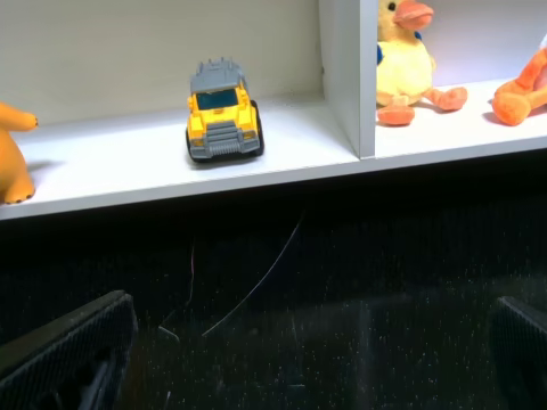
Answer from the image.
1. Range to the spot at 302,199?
438mm
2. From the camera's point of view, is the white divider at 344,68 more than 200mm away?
yes
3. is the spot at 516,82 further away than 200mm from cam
yes
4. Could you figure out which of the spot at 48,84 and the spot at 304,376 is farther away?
the spot at 48,84
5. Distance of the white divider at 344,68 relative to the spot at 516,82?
165mm
